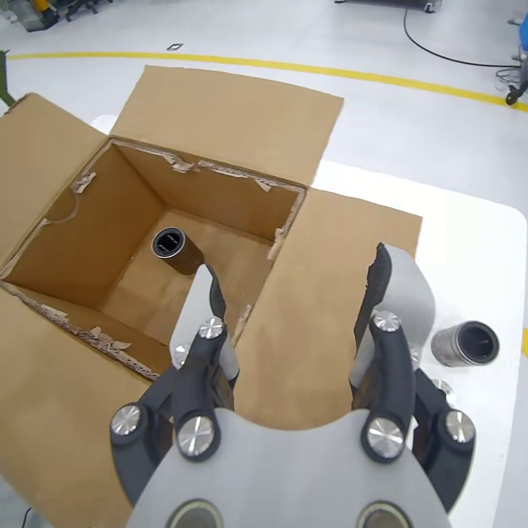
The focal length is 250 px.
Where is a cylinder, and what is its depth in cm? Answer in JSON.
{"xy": [171, 244], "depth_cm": 38.1}
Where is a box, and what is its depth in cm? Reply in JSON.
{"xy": [218, 155], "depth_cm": 29.4}
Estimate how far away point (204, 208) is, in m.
0.414
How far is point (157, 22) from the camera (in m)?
2.325
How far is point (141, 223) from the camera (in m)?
0.430
